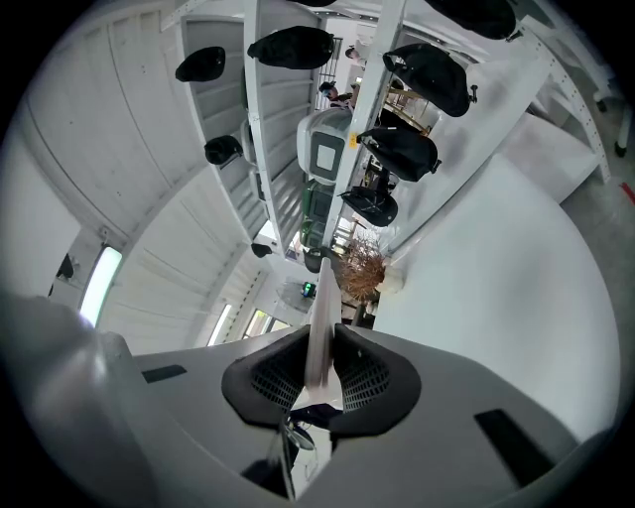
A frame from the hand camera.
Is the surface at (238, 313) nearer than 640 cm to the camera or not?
Yes
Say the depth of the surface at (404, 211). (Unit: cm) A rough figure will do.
About 79 cm
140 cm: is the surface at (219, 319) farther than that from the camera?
Yes
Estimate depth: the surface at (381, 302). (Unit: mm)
About 612 mm
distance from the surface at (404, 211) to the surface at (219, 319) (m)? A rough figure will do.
About 3.47 m
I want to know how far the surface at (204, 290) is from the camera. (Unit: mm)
About 2394 mm
